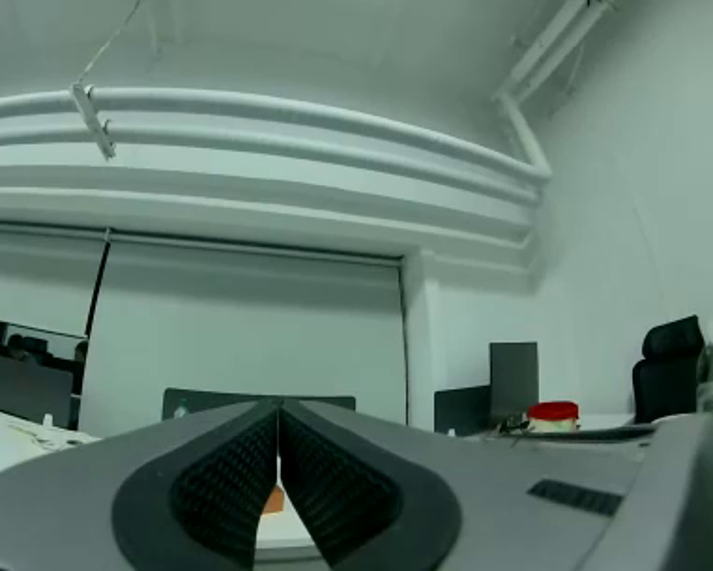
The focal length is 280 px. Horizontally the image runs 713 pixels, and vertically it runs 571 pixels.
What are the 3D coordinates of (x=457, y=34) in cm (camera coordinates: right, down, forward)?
(91.5, -187.6, 177.3)

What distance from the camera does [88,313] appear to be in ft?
3.542

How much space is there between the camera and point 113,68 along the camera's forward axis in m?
1.179

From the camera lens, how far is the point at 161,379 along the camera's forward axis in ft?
3.830

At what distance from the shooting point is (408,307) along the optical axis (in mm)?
1770

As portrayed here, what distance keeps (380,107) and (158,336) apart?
6.927 ft

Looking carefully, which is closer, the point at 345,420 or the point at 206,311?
the point at 345,420

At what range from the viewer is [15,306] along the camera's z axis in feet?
2.863

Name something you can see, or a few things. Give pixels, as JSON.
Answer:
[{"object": "orange box", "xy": [276, 498]}]

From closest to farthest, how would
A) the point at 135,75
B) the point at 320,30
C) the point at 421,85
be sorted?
the point at 135,75 < the point at 320,30 < the point at 421,85

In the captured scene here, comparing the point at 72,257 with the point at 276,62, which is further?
the point at 276,62

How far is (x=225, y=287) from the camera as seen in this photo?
141.9 centimetres

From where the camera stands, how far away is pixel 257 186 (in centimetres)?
136.6

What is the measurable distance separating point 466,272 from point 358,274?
690 millimetres

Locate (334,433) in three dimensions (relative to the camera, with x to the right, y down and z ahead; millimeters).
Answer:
(-5, 46, 85)

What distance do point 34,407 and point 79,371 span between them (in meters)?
0.358

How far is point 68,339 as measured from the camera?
1.002m

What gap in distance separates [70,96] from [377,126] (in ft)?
4.284
